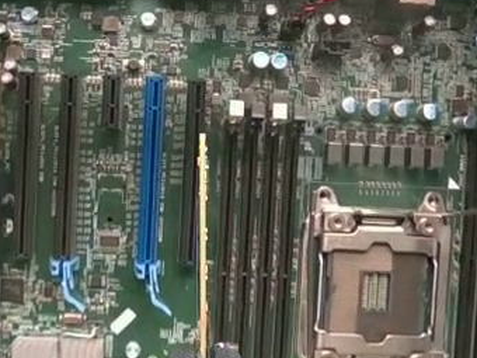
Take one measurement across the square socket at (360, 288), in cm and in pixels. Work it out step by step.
Physical size: about 7.6 cm
Opposite edges: (299, 286), (446, 291)
Apparent size = sqrt((446 - 299)^2 + (291 - 286)^2) = 147 px
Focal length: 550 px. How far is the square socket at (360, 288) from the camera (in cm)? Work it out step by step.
Distance = focal length * physical size / apparent size = 550 * 7.6 / 147 = 28.4 cm
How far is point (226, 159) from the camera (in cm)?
27.6
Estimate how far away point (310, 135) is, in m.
0.278
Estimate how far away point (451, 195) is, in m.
0.281
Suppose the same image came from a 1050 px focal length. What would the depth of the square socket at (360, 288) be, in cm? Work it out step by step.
Distance = focal length * physical size / apparent size = 1050 * 7.6 / 147 = 54.3 cm
